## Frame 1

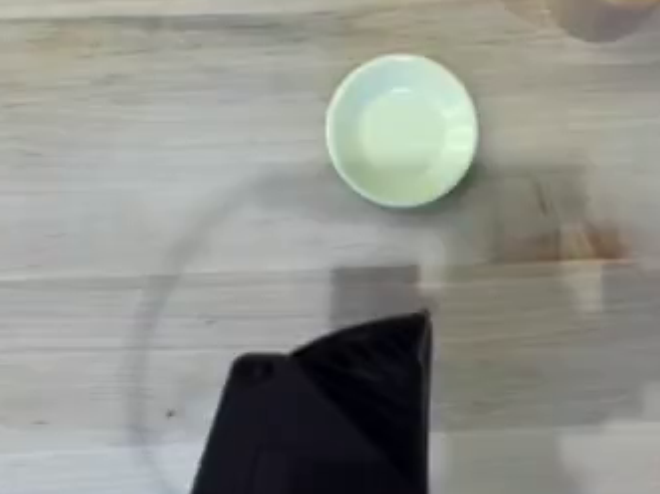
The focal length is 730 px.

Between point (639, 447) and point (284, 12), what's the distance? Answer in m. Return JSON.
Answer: {"answer_m": 0.306}
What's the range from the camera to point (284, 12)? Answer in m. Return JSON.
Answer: {"answer_m": 0.400}
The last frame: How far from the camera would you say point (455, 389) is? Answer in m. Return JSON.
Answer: {"answer_m": 0.390}
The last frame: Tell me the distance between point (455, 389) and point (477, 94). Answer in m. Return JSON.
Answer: {"answer_m": 0.161}
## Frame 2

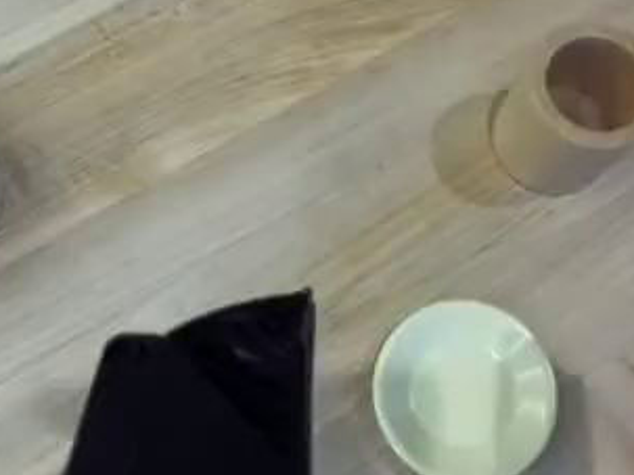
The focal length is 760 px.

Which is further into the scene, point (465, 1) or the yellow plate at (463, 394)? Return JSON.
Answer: {"answer": "point (465, 1)"}
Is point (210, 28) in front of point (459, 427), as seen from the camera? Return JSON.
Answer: {"answer": false}
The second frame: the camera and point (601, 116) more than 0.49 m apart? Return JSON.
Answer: {"answer": false}
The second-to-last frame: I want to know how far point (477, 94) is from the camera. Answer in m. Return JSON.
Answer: {"answer_m": 0.389}
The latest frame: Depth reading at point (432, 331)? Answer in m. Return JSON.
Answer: {"answer_m": 0.335}
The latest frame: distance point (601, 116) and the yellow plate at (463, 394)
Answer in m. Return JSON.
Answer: {"answer_m": 0.146}
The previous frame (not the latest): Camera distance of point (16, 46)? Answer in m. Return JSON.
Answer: {"answer_m": 0.414}
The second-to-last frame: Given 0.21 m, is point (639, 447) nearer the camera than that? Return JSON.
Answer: {"answer": false}
